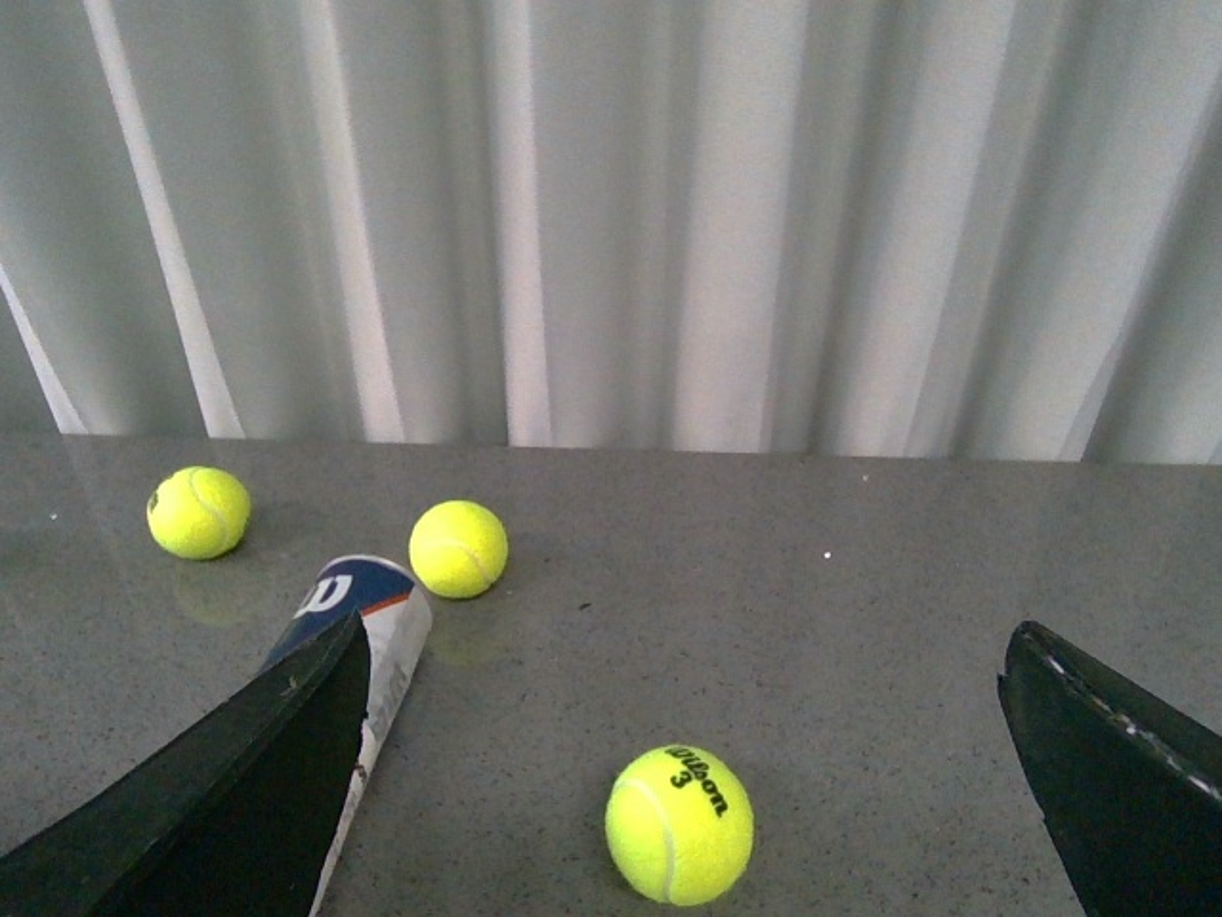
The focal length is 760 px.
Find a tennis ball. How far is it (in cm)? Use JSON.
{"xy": [678, 824], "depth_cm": 31.8}
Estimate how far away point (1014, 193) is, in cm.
63.6
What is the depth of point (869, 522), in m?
0.635
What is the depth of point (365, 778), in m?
0.399
